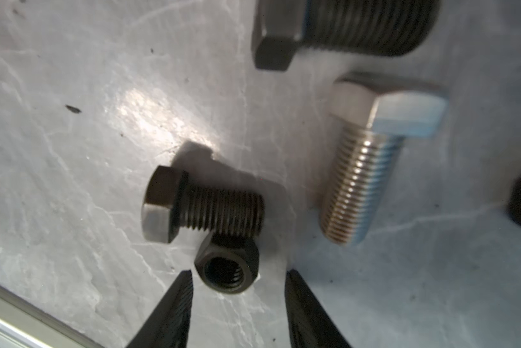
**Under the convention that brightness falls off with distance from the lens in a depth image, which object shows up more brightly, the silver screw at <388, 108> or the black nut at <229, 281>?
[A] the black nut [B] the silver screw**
[B] the silver screw

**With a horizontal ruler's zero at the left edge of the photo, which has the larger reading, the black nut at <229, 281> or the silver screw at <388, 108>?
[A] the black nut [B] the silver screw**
[B] the silver screw

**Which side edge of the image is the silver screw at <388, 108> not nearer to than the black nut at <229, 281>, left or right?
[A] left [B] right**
[A] left

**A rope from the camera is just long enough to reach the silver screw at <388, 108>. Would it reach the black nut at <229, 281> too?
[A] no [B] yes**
[A] no

